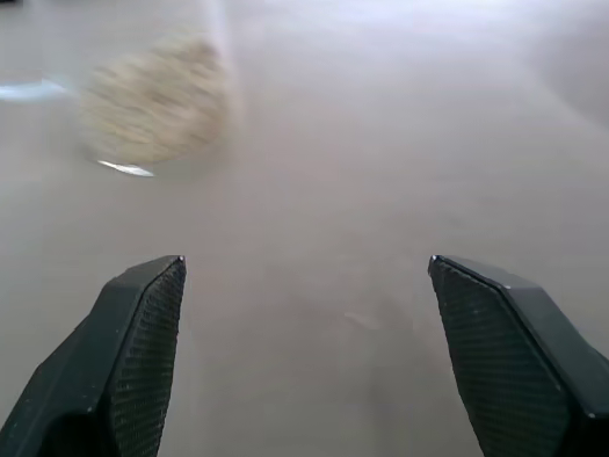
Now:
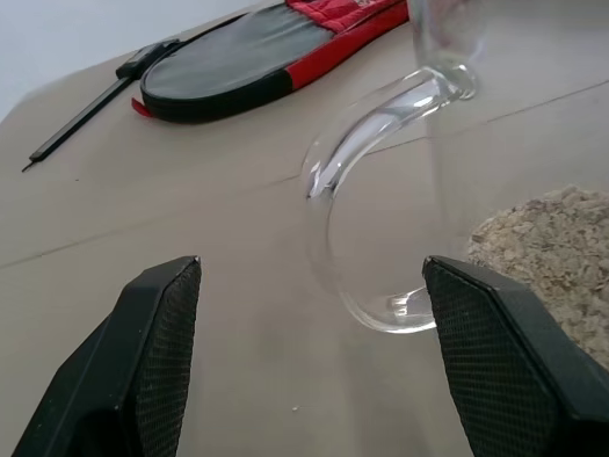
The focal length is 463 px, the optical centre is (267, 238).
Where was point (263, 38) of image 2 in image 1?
out of view
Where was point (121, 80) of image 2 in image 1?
out of view
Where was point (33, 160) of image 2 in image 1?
out of view
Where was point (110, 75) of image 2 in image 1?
out of view
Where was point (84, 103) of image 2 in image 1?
out of view
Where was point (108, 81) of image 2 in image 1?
out of view
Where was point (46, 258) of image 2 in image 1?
out of view
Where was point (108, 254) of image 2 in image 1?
out of view
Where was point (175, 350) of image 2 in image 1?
on the gripper
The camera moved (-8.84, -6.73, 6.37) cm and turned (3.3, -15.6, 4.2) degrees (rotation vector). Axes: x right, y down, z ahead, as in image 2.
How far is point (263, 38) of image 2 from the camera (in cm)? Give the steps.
Same point in image 1: out of view, so can't triangulate
Estimated depth ≈ 37.3 cm
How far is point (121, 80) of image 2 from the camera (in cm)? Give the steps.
Same point in image 1: out of view, so can't triangulate
Estimated depth ≈ 47.2 cm
